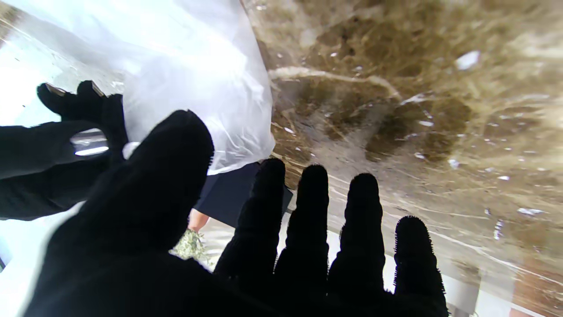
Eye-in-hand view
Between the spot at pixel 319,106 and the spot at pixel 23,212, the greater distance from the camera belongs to the spot at pixel 23,212.
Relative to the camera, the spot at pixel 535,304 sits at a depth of 30 cm.
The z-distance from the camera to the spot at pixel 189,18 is 10 cm.
